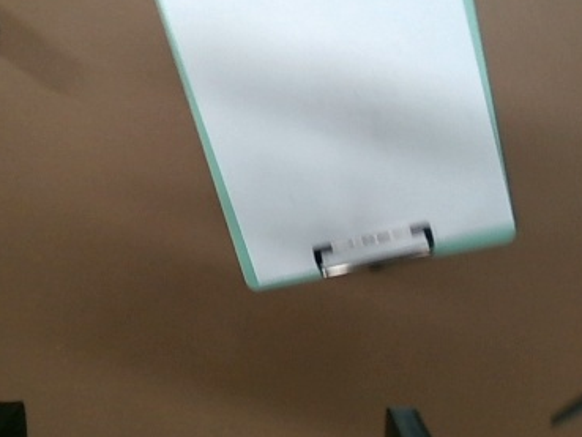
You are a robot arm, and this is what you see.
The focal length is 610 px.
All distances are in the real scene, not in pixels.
How far do you reckon the spot at pixel [224, 284] is from the spot at pixel [384, 54]?
Roughly 23.3 centimeters in a straight line.
If I'm looking through this camera, how far away is the spot at pixel [166, 292]?
Approximately 54.0 centimeters.
how far the spot at pixel [373, 231] from the spot at pixel [450, 327]
Just about 10.8 centimeters.
For the log: distance between the spot at pixel [166, 292] and the spot at pixel [74, 392]?
About 15.2 centimeters apart.
is the spot at pixel [450, 327] more distant from the lens than the spot at pixel [384, 54]
Yes
Give the depth of the spot at pixel [373, 231] relative to the camera.
Approximately 49.7 centimeters.
